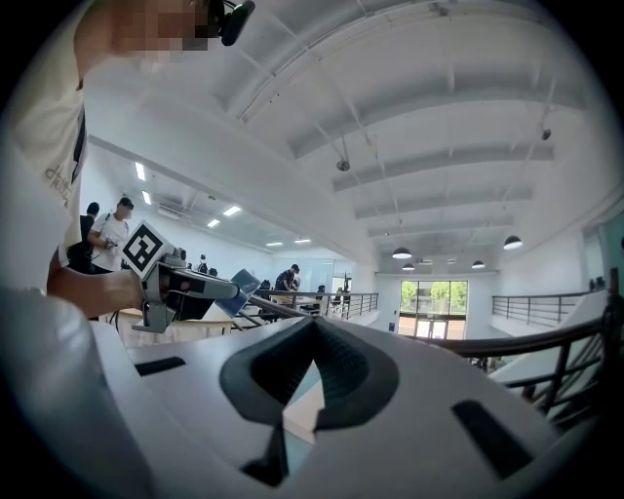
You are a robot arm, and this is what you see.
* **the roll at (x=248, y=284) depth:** 244 millimeters
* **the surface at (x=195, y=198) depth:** 4383 millimeters
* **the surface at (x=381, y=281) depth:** 6953 millimeters
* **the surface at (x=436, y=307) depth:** 5273 millimeters
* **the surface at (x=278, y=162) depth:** 2543 millimeters
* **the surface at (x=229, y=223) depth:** 5874 millimeters
